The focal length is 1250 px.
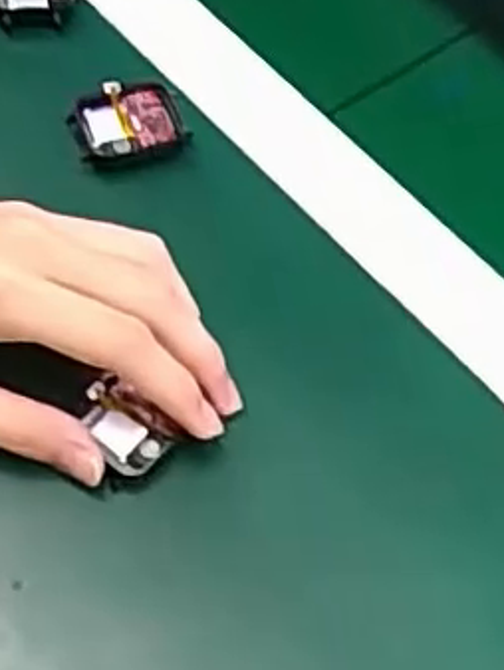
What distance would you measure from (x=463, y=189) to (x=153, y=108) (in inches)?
5.53

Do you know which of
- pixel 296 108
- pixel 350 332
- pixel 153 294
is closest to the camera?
pixel 153 294

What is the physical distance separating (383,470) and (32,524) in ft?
0.438

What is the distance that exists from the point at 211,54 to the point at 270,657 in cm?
28.7

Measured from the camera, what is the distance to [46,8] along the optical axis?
0.568 meters

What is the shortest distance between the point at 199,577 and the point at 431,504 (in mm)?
93

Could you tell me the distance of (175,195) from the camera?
0.519 metres

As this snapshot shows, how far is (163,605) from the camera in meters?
0.438

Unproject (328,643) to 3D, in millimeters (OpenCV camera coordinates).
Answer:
(27, 110, 447)

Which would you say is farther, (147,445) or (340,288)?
(340,288)

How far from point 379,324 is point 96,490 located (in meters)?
0.130

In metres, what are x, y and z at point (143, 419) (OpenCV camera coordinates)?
(-0.040, 0.031, 0.455)

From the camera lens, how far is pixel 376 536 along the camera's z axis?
1.524 feet

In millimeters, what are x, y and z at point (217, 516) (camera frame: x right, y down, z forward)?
(-13, 66, 456)

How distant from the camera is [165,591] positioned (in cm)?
44.1

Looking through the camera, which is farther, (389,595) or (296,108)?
(296,108)

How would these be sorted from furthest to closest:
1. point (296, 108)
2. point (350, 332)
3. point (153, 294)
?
point (296, 108) → point (350, 332) → point (153, 294)

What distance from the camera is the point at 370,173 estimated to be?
553 millimetres

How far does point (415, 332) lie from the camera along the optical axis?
1.620 ft

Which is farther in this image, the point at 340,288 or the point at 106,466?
the point at 340,288

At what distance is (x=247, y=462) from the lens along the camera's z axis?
1.525ft

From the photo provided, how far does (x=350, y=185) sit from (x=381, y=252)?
0.122 feet

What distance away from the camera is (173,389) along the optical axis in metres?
0.433
